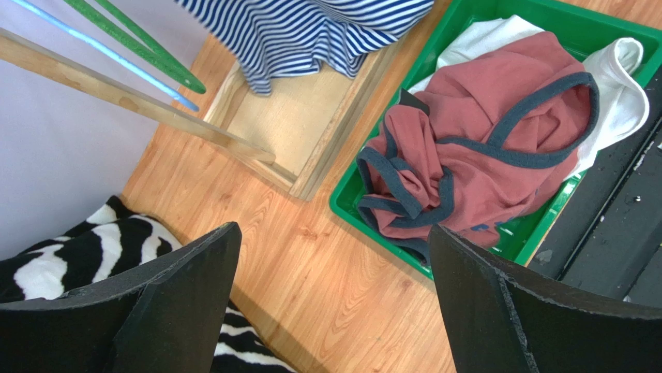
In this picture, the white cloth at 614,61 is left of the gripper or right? Right
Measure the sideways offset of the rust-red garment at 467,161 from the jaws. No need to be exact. Right by 6 inches
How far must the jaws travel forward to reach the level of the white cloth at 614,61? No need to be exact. 10 inches
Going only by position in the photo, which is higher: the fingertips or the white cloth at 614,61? The white cloth at 614,61
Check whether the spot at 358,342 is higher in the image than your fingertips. No
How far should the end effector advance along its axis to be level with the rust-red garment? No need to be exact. 7 inches
